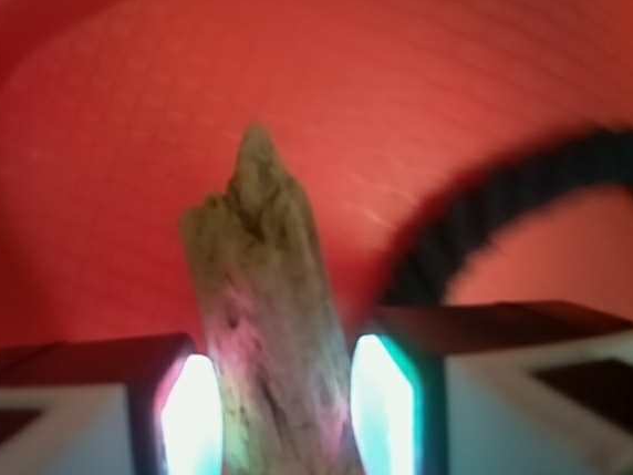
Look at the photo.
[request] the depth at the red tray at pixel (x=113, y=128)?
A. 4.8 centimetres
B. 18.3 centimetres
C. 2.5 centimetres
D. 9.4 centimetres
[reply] D
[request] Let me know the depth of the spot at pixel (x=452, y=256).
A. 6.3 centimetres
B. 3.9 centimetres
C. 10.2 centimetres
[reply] C
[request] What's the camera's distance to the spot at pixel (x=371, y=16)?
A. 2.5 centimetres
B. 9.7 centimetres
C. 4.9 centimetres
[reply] B
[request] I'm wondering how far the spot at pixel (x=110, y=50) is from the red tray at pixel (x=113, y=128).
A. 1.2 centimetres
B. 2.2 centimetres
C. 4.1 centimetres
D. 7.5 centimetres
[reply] B
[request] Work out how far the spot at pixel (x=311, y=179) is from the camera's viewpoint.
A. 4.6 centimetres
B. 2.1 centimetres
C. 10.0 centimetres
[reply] C
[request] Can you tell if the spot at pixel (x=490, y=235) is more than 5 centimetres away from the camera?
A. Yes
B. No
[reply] A
